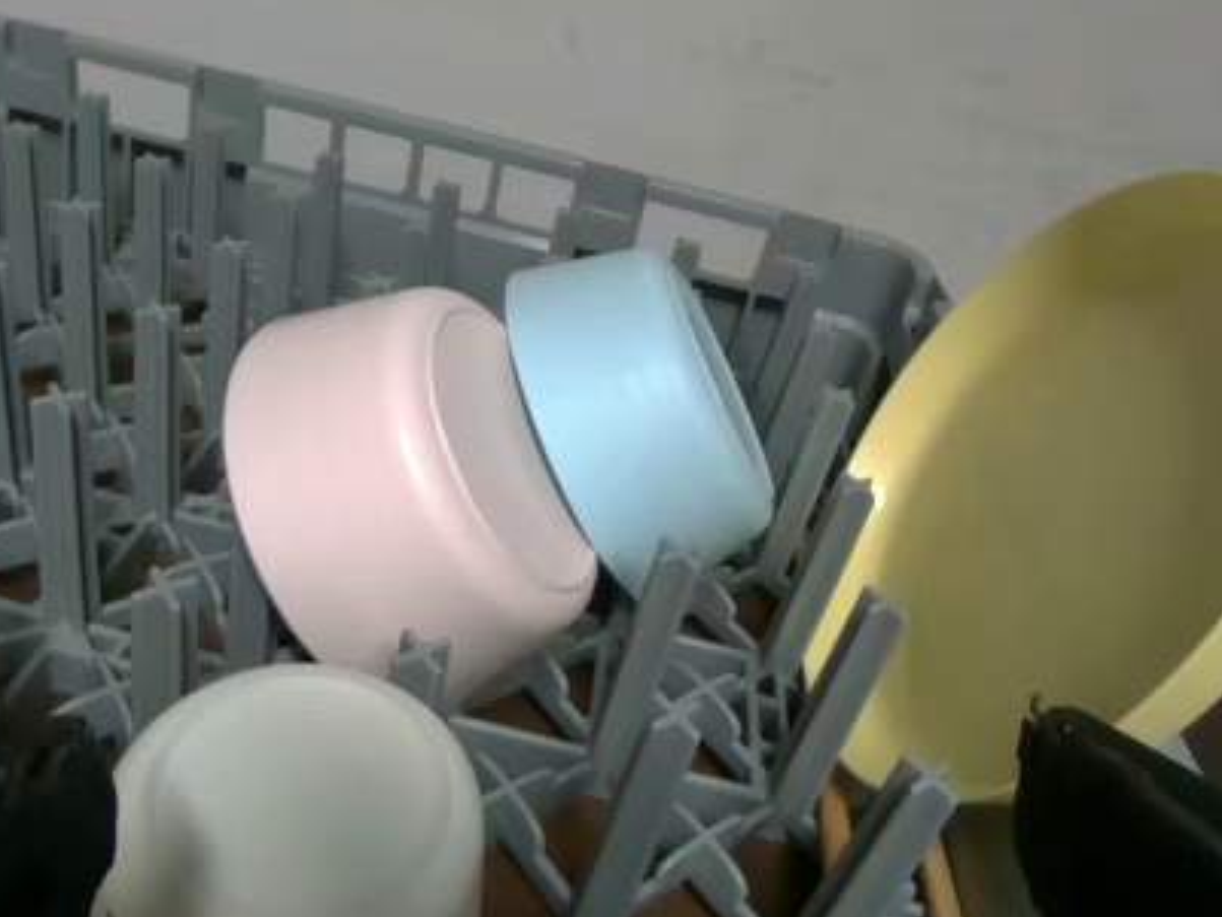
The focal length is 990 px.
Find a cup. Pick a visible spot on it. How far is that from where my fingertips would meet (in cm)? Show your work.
Where the fingertips would meet: at (543, 769), depth ≈ 9.5 cm
Cup: at (638, 406), depth ≈ 27.5 cm
Ahead = object depth - fingertip depth = 27.5 - 9.5 = 18.0 cm
Right of the fingertips ≈ 2.5 cm
Down from the fingertips ≈ -3.7 cm
Distance = √(ahead² + right² + down²) = √(18.0² + 2.5² + (-3.7)²) = 18.5 cm
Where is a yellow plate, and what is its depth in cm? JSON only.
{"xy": [1110, 449], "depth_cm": 27.1}
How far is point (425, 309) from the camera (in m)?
0.255
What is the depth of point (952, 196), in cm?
58.0
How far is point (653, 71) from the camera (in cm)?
55.5
